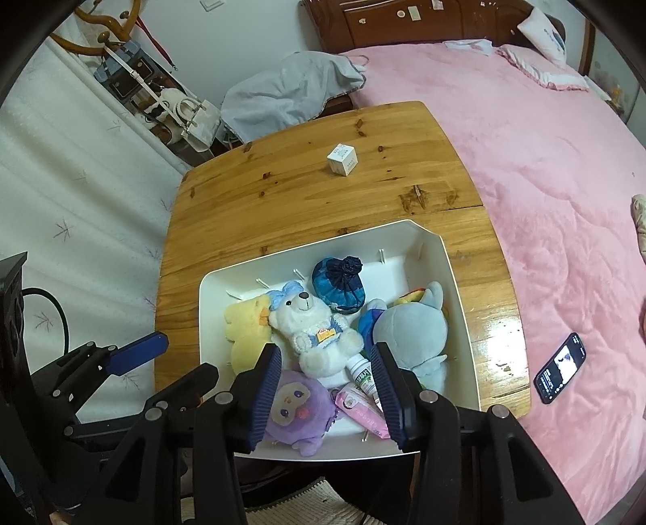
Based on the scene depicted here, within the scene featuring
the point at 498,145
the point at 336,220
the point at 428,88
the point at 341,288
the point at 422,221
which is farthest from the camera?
the point at 428,88

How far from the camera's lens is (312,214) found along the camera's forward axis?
40.3 cm

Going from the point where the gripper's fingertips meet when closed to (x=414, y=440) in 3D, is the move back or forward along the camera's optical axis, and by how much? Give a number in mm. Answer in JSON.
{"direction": "back", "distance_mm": 68}

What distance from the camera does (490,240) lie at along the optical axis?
12.14 inches

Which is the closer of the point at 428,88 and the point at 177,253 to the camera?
the point at 177,253

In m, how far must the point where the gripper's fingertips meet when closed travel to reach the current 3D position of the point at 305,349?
0.144

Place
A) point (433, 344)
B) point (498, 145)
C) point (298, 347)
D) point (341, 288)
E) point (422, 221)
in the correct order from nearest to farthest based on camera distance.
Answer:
point (433, 344) → point (298, 347) → point (341, 288) → point (422, 221) → point (498, 145)

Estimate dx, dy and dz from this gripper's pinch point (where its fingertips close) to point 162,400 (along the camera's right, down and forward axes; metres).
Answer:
(-0.086, 0.023, -0.031)

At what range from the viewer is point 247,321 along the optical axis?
304 mm

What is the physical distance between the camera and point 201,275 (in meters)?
0.433

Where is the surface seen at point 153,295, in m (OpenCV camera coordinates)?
(-0.490, 0.029, 0.581)

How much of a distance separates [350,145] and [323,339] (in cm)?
37.3

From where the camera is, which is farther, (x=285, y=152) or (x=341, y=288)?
(x=285, y=152)

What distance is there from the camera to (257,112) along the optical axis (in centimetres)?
72.6

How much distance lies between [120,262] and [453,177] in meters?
0.743

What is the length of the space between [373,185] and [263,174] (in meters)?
0.235

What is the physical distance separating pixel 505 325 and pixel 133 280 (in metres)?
0.787

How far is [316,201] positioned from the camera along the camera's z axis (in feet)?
1.341

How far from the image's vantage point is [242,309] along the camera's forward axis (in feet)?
1.025

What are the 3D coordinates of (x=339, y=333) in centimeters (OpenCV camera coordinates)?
(1.5, 5.7, 29.1)

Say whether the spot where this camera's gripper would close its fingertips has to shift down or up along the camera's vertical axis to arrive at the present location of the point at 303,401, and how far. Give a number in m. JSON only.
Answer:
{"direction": "down", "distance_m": 0.093}

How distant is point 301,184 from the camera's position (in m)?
0.432

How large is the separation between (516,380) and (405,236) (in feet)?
0.814

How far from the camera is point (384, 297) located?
1.075 feet

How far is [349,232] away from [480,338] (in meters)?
0.245

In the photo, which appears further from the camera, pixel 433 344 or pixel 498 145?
pixel 498 145

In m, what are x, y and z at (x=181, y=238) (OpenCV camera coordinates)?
(-0.330, -0.106, 0.488)
